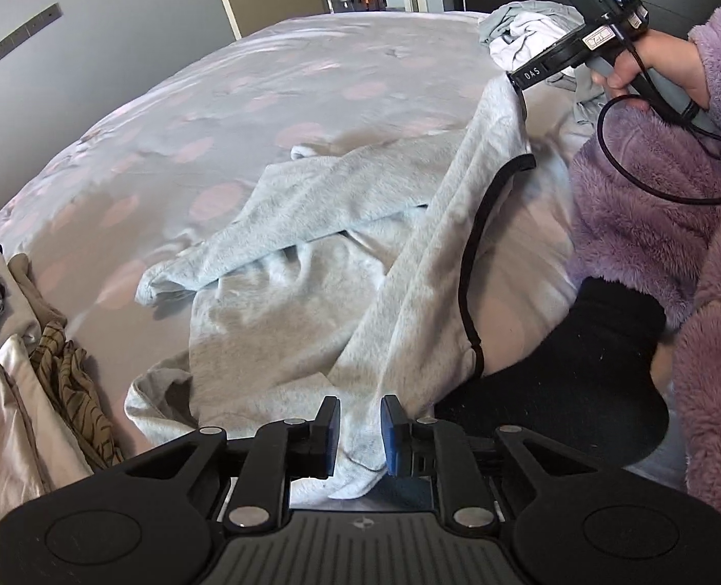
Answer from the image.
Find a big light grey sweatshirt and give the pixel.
(278, 325)
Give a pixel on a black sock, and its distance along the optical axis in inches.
(581, 377), 8 inches
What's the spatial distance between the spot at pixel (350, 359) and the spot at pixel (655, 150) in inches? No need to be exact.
11 inches.
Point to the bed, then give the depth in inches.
(267, 105), 23 inches
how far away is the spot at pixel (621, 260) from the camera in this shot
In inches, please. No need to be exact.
9 inches.
